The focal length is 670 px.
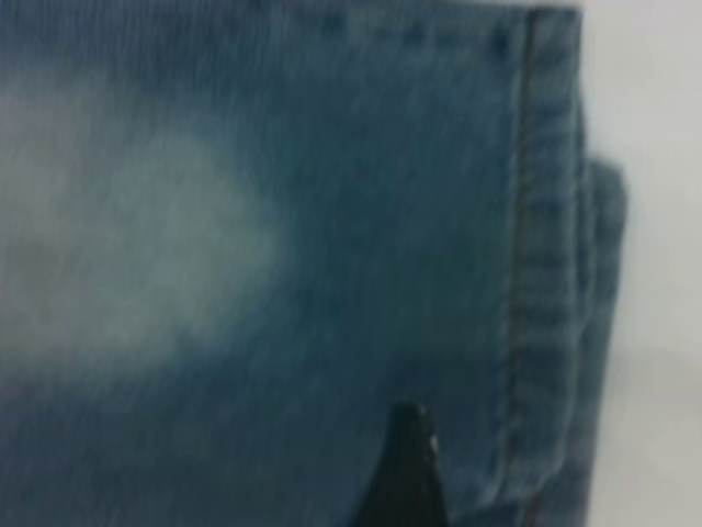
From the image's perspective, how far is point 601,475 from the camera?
0.22 m

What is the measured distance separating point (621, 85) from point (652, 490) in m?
0.15

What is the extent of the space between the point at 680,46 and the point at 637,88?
2.7cm

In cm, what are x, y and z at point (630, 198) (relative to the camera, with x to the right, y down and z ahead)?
(10.5, -2.6, 24.8)

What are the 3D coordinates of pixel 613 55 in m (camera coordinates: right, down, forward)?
(0.105, -0.084, 0.263)

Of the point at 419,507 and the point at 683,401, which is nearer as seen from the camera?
the point at 419,507

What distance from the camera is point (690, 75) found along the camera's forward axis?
260 millimetres

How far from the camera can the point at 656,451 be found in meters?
0.22

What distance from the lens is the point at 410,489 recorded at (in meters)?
0.09

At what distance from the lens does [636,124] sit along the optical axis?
0.25 metres

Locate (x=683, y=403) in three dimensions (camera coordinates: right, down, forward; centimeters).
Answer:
(11.5, 4.5, 22.8)

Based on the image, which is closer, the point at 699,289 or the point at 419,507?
the point at 419,507

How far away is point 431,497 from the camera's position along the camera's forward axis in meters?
0.09

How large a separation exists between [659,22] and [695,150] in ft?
0.19

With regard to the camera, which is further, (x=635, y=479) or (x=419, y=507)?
(x=635, y=479)

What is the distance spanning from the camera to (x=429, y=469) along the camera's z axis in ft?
0.32

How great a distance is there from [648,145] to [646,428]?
4.08 inches

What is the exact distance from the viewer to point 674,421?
0.22m

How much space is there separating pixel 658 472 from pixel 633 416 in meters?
0.02

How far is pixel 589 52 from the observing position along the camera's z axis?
264mm

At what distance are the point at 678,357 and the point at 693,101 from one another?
9.9 cm
